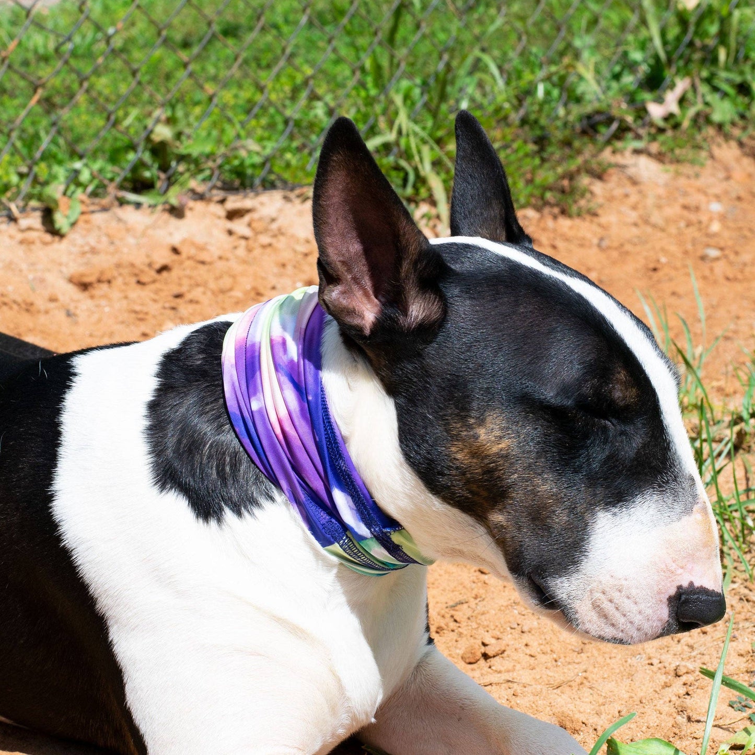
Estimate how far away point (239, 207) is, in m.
4.62
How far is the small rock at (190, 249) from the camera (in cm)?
444.5
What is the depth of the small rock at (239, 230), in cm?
457.4
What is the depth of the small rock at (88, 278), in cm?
425.8
